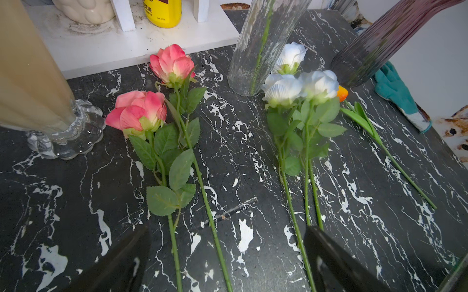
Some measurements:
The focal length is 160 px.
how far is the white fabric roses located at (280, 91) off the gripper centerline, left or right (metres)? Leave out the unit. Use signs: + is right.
+0.097
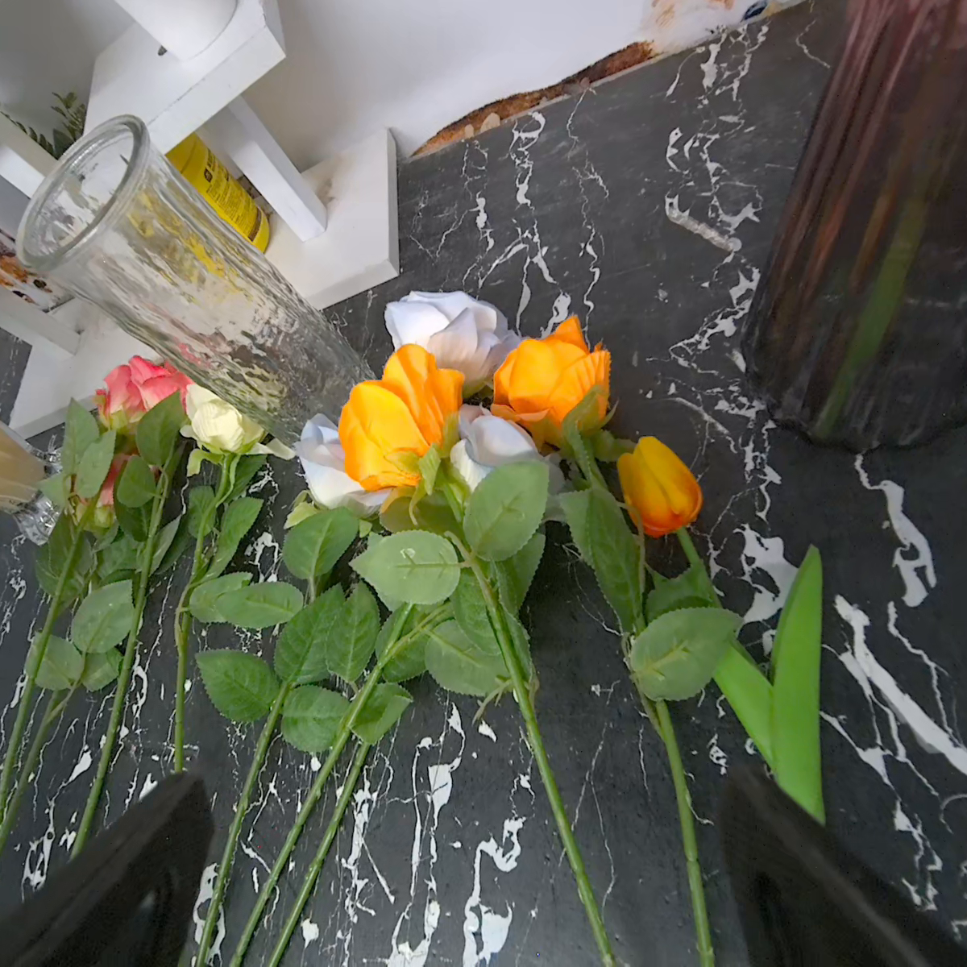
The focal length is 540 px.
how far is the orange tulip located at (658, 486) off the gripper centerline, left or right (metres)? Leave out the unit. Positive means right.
+0.088
